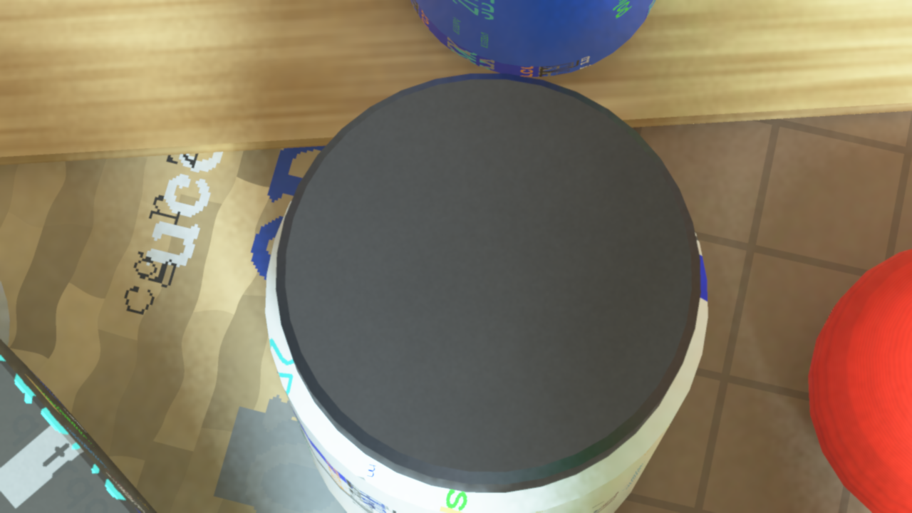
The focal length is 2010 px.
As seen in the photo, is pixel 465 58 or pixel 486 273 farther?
pixel 465 58

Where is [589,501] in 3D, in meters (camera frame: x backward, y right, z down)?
(-0.407, 0.027, 0.050)

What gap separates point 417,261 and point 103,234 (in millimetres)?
149

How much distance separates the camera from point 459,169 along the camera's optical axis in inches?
15.28

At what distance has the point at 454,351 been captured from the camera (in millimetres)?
379

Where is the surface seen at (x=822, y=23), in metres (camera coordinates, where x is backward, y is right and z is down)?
(-0.516, 0.094, -0.060)

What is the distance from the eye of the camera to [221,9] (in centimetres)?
51.6

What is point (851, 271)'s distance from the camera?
50.8cm

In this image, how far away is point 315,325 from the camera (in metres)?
0.380

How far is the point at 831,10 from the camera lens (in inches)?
20.34

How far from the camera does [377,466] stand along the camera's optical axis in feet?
1.278

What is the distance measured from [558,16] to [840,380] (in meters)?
0.105

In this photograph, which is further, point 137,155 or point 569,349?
point 137,155

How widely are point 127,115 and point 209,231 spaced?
36mm

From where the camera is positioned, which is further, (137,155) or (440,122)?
(137,155)

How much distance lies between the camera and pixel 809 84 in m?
0.511

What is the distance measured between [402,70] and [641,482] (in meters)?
0.120

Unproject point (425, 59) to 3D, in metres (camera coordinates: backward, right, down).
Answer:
(-0.513, -0.008, -0.050)

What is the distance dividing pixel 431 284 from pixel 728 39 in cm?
16.4

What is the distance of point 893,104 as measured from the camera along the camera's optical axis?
51.1 centimetres

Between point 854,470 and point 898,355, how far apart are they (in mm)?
30
